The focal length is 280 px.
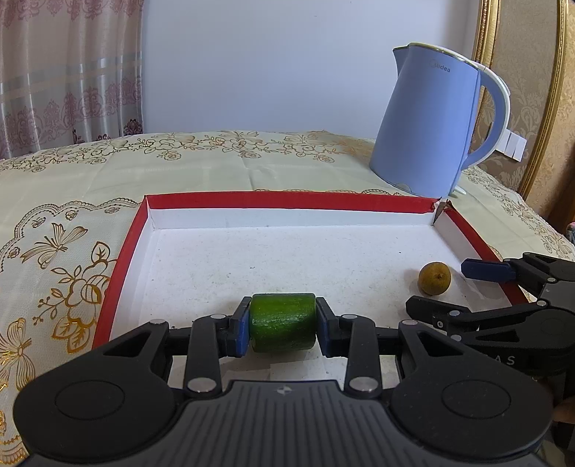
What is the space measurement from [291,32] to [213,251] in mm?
914

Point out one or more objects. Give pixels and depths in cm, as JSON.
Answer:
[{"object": "counter", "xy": [65, 184], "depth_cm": 27.4}, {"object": "blue kettle", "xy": [433, 121], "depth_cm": 32.9}, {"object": "red-rimmed tray", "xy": [123, 258], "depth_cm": 16.0}, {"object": "small brown-yellow round fruit", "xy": [434, 279], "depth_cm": 19.9}]

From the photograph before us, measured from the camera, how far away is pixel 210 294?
184 mm

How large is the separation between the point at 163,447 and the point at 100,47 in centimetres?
118.3

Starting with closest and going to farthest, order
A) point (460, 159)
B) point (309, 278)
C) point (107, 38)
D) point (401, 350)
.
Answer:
1. point (401, 350)
2. point (309, 278)
3. point (460, 159)
4. point (107, 38)

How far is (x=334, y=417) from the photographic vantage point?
49 millimetres

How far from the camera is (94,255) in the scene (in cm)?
19.4

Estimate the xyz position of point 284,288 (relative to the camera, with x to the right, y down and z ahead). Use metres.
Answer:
(-0.002, 0.040, 0.200)

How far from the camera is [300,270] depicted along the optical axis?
8.54 inches

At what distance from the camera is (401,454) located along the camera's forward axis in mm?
36

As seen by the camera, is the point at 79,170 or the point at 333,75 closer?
the point at 79,170

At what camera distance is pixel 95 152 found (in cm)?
35.6

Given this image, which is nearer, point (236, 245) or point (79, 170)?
point (236, 245)

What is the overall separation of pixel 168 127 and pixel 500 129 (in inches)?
45.85

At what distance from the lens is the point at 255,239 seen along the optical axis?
23.9 cm

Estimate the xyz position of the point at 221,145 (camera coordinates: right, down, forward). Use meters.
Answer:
(-0.104, -0.140, 0.417)

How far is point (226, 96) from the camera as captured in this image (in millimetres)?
957

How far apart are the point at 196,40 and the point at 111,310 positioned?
1074mm
